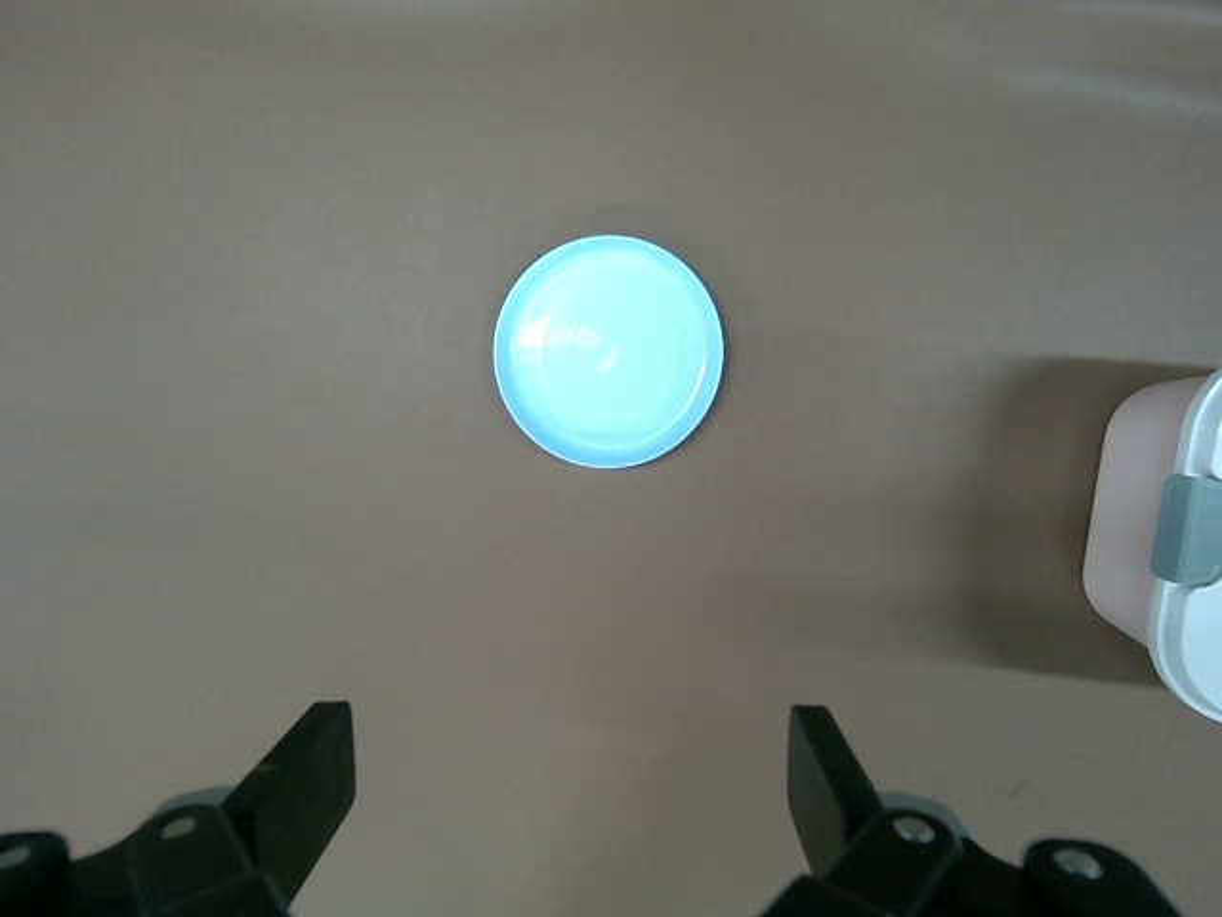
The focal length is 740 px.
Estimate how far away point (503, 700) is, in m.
0.65
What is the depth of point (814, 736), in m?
0.14
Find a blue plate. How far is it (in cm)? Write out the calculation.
Pixel: (608, 352)
Endpoints: (609, 237), (609, 467)
Apparent size = 467 − 237 = 230 px
Real size ≈ 18.4 cm
Depth = focal length × real size / apparent size = 740 × 18.4 / 230 = 59.2 cm
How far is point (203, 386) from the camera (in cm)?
64.4
